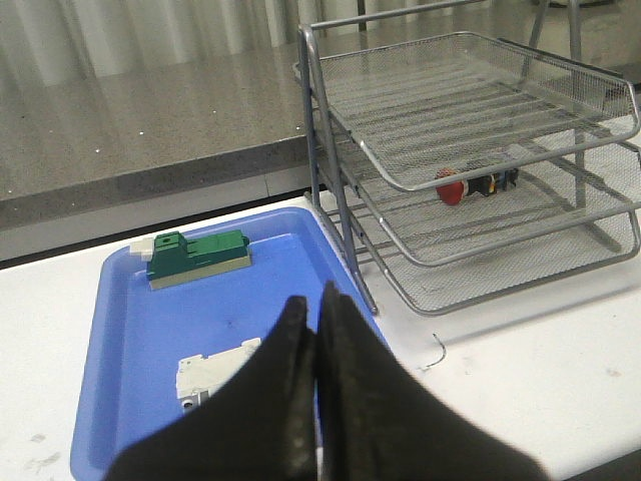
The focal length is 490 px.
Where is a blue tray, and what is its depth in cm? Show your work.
Location: (145, 330)
Edge pixels: (84, 377), (334, 252)
Size in pixels = sqrt((334 - 84)**2 + (377 - 252)**2) = 280 px
Physical size ~ 27.3 cm
Depth = focal length * physical size / size in pixels = 490 * 27.3 / 280 = 47.8 cm
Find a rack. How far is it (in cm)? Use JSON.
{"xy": [413, 119], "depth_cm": 53.7}
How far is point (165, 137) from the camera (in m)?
0.759
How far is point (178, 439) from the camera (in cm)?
6.3
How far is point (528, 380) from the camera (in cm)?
41.0
